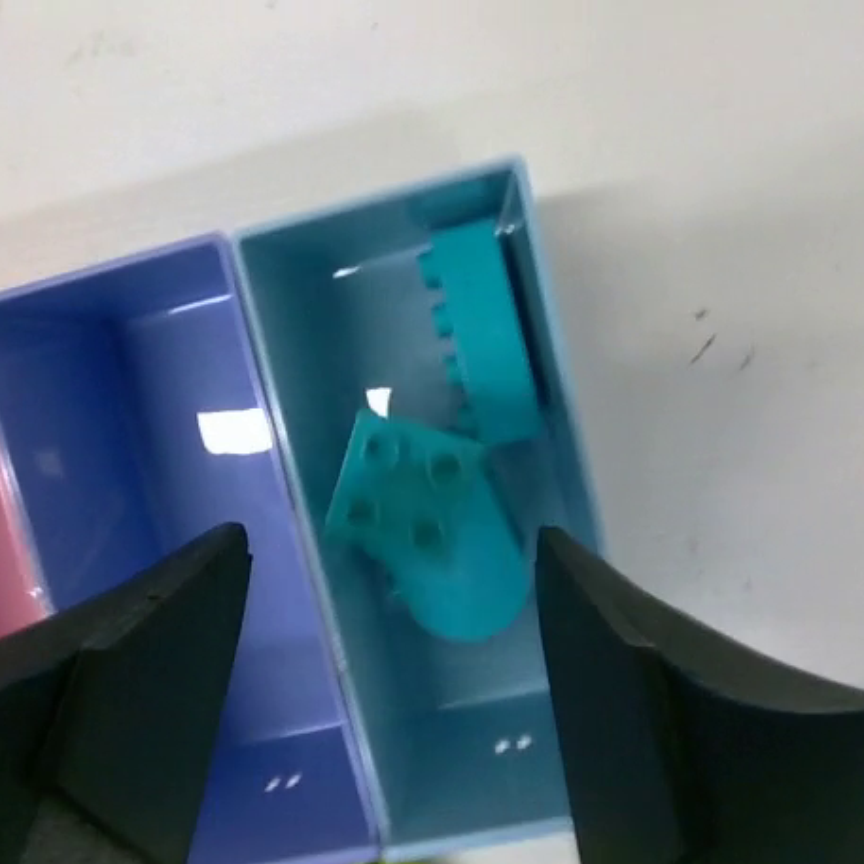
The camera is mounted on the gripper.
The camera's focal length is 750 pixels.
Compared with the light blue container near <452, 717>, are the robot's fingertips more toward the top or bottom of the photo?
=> Top
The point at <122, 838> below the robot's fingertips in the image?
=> Yes
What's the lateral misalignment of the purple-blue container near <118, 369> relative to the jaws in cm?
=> 9.9cm to the left
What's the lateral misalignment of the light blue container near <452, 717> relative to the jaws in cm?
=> 1.8cm to the right
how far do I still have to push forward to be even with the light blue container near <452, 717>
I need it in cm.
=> Around 1.1cm
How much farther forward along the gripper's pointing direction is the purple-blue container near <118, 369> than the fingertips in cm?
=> Around 10.4cm
